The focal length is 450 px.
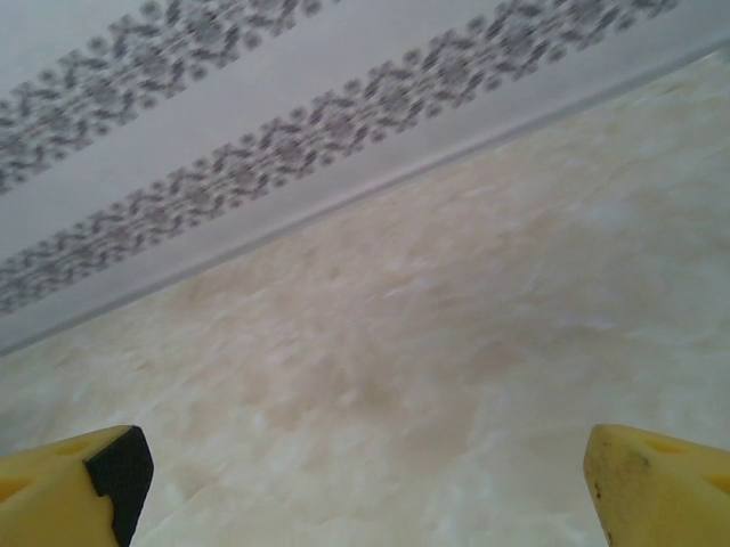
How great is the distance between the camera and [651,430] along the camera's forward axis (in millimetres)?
233

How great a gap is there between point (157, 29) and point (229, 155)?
127mm

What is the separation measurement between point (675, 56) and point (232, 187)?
1.473 ft

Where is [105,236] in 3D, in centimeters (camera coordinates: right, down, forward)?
(-31.0, -5.0, 53.1)

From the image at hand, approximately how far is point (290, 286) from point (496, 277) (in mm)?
200

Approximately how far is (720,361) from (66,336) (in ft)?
2.217

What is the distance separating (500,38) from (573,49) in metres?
0.070

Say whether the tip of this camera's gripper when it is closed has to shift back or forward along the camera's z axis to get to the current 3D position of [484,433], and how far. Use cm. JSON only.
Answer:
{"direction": "forward", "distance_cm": 17.7}

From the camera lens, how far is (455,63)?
1.336 feet

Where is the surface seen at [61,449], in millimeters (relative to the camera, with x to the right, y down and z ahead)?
(-55, 31, 80)

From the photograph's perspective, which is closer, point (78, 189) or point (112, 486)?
point (112, 486)

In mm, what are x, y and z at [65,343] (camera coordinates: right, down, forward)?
(-385, 84, 570)

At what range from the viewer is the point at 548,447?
0.250 m

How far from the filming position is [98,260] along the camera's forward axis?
55.8 cm

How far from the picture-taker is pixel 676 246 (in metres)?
0.288

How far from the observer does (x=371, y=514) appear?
0.888 ft

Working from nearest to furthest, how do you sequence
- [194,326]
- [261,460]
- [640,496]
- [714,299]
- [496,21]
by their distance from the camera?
[640,496] → [714,299] → [261,460] → [496,21] → [194,326]

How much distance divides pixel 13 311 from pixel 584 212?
0.720 meters

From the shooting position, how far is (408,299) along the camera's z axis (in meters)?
0.362

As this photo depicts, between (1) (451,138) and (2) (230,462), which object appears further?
(1) (451,138)

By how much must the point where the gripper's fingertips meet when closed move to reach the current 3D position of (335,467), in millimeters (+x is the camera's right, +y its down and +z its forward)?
(-20, 92, 207)

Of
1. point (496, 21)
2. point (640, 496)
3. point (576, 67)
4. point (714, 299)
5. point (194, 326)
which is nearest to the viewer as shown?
point (640, 496)

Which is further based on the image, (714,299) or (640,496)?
(714,299)

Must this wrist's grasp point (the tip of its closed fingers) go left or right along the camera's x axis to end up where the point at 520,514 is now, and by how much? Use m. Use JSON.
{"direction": "right", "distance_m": 0.082}

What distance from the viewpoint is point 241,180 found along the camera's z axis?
48.5cm

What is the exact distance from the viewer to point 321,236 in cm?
46.5

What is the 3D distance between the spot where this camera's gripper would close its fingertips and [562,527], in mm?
187
